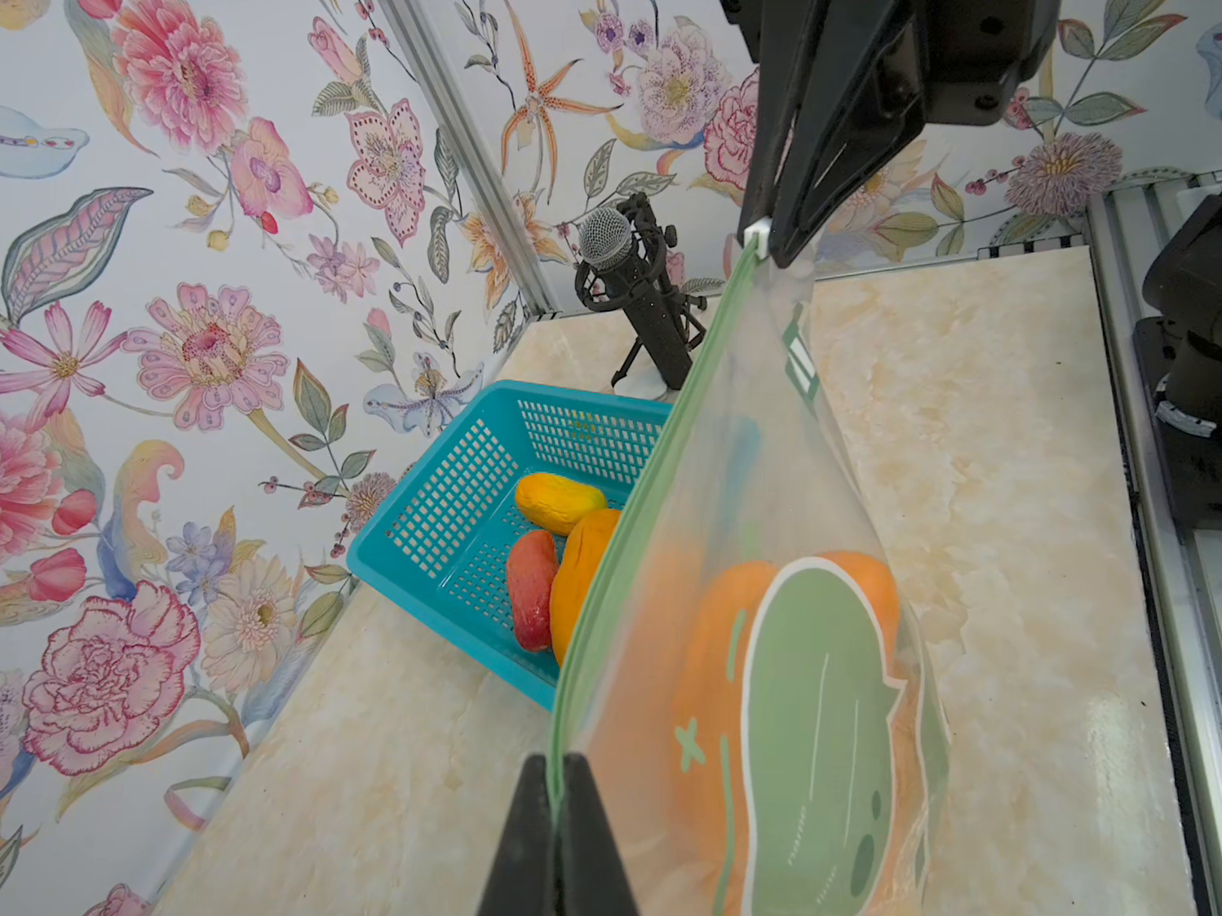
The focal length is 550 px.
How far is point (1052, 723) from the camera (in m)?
0.327
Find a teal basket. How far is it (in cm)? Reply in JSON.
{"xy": [432, 545], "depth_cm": 60.3}
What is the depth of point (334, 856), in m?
0.465
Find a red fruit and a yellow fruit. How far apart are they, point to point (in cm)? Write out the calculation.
Red fruit: pixel (530, 562), depth ~ 51.3 cm
Yellow fruit: pixel (591, 535), depth ~ 47.2 cm
Difference across the image ~ 6.1 cm
Depth difference = 51.3 - 47.2 = 4.1 cm
Total distance = sqrt(difference across the image**2 + depth difference**2) = sqrt(6.1**2 + 4.1**2) = 7.3 cm
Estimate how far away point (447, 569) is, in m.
0.613
